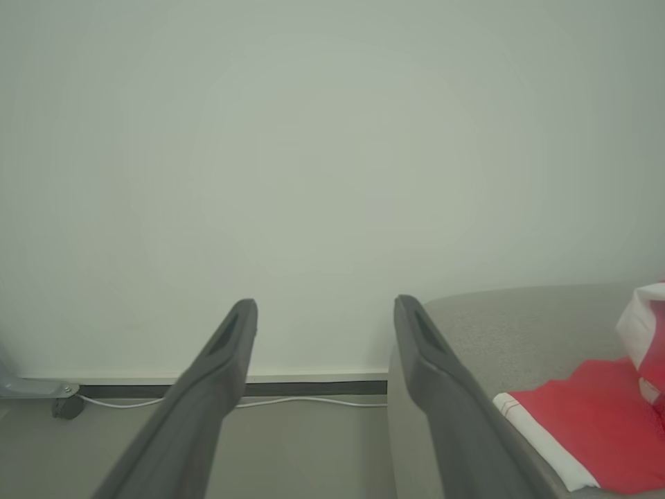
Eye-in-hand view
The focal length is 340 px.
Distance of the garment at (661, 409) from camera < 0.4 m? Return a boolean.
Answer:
True
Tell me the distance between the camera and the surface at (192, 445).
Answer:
0.062 m
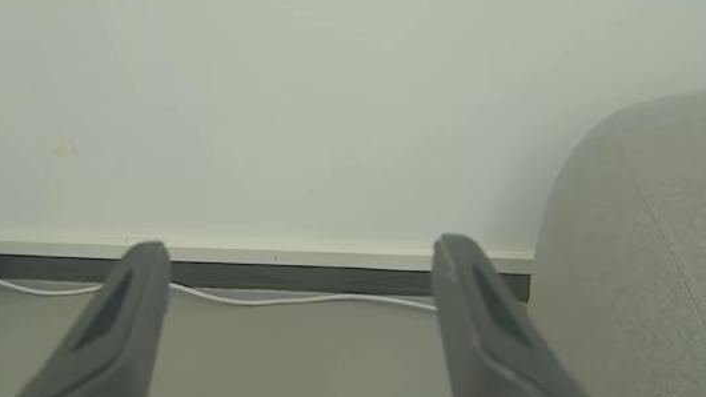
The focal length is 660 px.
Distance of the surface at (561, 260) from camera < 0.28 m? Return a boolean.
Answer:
False
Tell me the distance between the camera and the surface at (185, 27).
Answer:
0.710 m
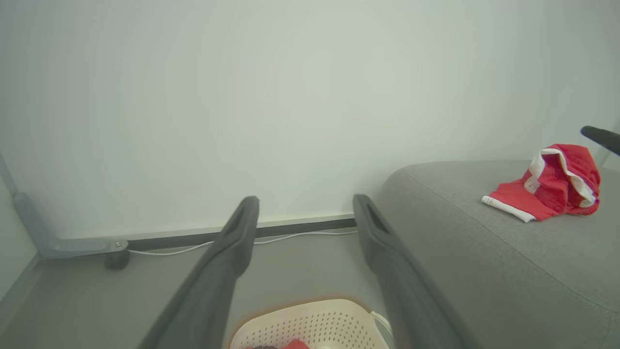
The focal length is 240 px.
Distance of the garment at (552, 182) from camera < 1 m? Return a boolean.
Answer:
True
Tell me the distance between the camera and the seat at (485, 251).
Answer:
0.453 m
